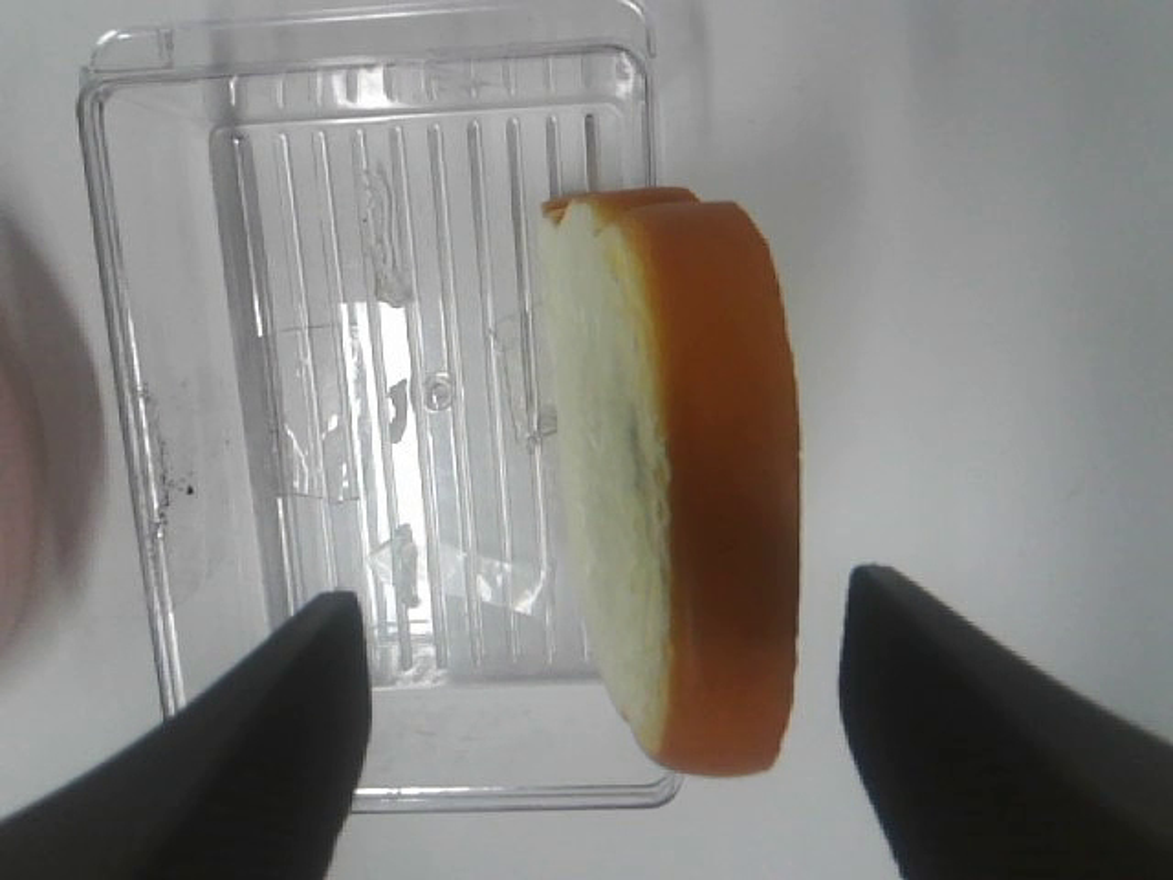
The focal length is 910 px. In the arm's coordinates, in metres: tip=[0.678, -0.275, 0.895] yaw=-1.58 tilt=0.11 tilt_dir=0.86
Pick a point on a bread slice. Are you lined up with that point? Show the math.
Bread slice: at (715, 517)
Going straight down, the gripper lands at: (620, 366)
Error right in the picture ≈ 0.016 m
Error up in the picture ≈ 0.019 m, ignoring height (the point only appears below the landing spot because of the viewpoint)
Picture right, in the arm's axes = (cos(yaw), sin(yaw)) = (cos(-1.58), sin(-1.58)) = (-0.009, -1.000)
Picture up, in the arm's axes = (-sin(yaw), cos(yaw)) = (1.000, -0.009)
Move = error right × picture right + error up × picture up = 0.016 × (-0.009, -1.000) + 0.019 × (1.000, -0.009) = (0.019, -0.016) m
Target = tip + move = (0.678, -0.275) + (0.019, -0.016) = (0.697, -0.291) m
Distance to move = √(0.019² + (-0.016)²) = 0.025 m
Lined up (within 0.02 m)? 0.025 ≥ 0.02, so no
